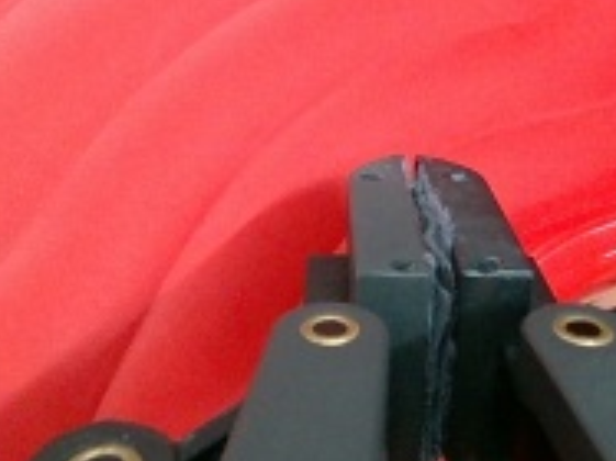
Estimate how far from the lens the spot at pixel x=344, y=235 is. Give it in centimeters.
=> 10.4
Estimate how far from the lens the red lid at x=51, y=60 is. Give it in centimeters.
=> 9.2
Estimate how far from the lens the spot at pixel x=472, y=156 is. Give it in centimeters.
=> 12.2
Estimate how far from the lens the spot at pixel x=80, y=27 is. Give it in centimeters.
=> 9.4
